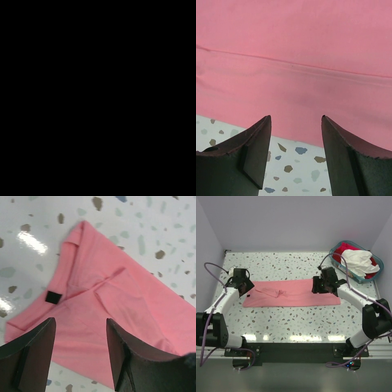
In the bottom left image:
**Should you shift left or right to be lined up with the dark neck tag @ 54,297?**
left

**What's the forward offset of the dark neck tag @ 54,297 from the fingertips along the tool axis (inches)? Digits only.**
3

